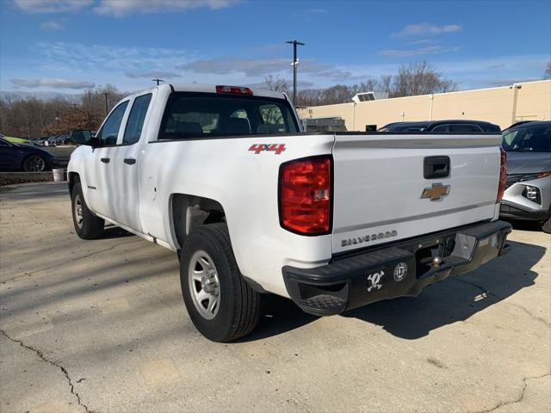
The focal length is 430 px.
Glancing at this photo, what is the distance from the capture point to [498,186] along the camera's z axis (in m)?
3.59

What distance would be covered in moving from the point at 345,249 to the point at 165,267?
308 centimetres

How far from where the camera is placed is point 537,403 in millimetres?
2611

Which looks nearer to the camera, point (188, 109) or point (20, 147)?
point (188, 109)

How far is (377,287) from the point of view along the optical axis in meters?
2.50

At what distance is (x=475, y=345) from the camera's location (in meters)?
3.28

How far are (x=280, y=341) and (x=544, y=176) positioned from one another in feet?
16.9

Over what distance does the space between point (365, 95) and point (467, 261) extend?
55.2m

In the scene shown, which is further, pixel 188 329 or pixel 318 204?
pixel 188 329

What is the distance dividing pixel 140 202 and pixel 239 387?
207cm

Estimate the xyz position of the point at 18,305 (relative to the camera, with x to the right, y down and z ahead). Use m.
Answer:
(-2.37, 0.91, 3.95)

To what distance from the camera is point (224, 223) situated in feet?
10.5

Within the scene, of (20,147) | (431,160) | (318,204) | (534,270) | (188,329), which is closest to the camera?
(318,204)

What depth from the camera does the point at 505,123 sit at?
114 feet

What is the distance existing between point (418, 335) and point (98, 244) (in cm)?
449

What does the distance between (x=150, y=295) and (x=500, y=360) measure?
306cm

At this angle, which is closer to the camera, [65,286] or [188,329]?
[188,329]

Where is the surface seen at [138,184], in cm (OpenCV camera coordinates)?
(-130, -21, 405)

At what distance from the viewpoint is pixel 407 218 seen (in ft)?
9.28

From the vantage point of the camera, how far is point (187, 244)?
3.30m

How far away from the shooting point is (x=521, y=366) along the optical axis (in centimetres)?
301

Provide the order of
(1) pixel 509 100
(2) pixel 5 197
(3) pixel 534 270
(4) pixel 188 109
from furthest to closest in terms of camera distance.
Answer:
(1) pixel 509 100, (2) pixel 5 197, (3) pixel 534 270, (4) pixel 188 109

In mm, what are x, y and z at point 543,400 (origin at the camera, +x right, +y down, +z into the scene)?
(1651, 1195, 2639)
